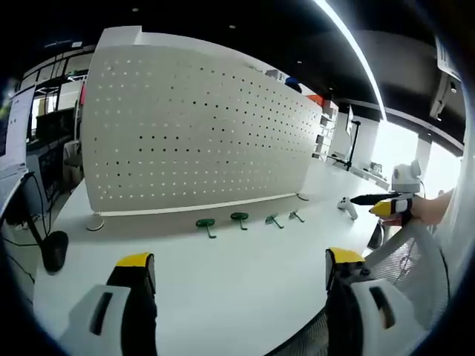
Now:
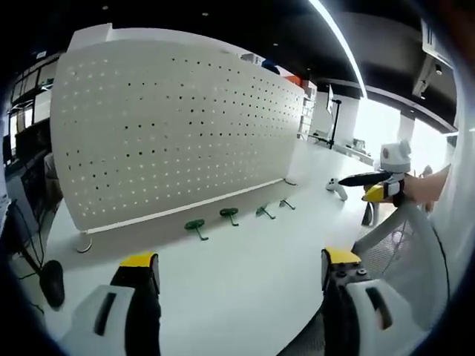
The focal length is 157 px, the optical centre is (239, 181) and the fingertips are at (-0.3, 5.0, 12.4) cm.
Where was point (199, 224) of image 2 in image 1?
[210, 223]
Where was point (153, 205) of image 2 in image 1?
[168, 199]
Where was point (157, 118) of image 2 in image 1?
[182, 120]
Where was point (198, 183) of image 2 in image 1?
[214, 185]
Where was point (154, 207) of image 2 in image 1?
[169, 202]
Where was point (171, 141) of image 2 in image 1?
[193, 143]
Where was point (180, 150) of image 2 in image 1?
[201, 152]
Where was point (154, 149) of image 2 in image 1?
[176, 148]
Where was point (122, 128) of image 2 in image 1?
[149, 124]
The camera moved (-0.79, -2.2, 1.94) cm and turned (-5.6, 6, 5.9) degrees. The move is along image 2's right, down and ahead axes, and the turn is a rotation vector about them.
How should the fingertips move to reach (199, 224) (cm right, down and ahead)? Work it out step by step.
Same point in image 1: (210, 223)
Lens distortion: small
With the camera's turn undone = (210, 223) rotated by (5.6, -6, -5.9) degrees = (197, 211)
Disparity in y = 211 − 224 = -13 px
Pixels from centre = 211 − 181 = 30 px
Depth = (focal length × move down − pixels from centre × move ahead) / disparity = (157 × (-2.2) − 30 × 1.94) / (-13) = (-345.4 − 58.2) / (-13) = -403.6 / (-13) = 31.0 cm
Right of the camera ≈ -8.2 cm
Down from the camera ≈ 8.9 cm
Offset = (right, down, depth) − fingertips = (-8.2, 8.9, 31.0) − (-0.3, 5.0, 12.4) = (-7.9, 3.9, 18.6) cm
Would closing now pinch that exact spot? no
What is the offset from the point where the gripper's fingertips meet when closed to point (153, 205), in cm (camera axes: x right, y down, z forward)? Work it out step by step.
Same point in image 1: (168, 199)
Lens distortion: too large to triangulate
Depth by eye ≈ 30.7 cm
Right of the camera ≈ -19.0 cm
Down from the camera ≈ 5.3 cm
Offset = (right, down, depth) − fingertips = (-19.0, 5.3, 30.7) − (-0.3, 5.0, 12.4) = (-18.7, 0.3, 18.3) cm
Would closing now pinch that exact spot? no
